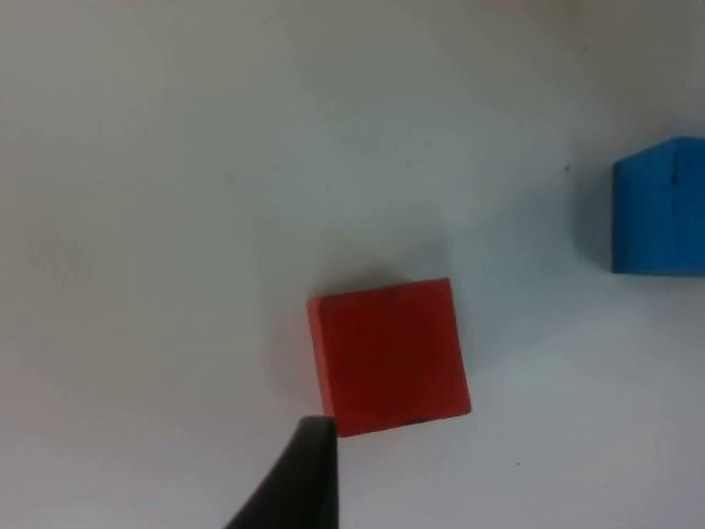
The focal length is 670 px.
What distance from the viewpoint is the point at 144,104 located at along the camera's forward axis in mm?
276

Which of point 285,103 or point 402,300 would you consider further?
point 285,103

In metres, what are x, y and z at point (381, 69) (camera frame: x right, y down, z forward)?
(0.011, -0.088, 0.289)

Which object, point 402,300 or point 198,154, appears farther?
point 198,154

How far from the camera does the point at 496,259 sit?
29.2 cm

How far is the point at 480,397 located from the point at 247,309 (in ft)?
0.346

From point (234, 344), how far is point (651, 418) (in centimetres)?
18.3

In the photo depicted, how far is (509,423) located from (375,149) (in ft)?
0.427

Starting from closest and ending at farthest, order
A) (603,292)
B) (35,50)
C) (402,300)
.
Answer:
(402,300)
(35,50)
(603,292)

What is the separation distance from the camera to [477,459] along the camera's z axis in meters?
0.287

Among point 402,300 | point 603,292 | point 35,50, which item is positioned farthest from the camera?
point 603,292

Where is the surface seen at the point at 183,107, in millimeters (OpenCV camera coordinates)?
(-71, -69, 278)

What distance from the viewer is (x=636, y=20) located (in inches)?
12.01

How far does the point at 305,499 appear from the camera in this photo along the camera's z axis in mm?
84

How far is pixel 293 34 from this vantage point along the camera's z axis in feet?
0.937

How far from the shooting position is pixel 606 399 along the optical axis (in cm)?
29.5

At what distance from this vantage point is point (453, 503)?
0.285 metres

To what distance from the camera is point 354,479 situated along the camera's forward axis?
0.918 feet

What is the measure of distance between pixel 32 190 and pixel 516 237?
19.9cm

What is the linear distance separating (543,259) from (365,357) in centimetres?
10.6

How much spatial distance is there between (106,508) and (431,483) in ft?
0.428

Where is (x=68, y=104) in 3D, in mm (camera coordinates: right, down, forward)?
(-115, -69, 273)

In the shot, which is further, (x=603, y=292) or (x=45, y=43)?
(x=603, y=292)
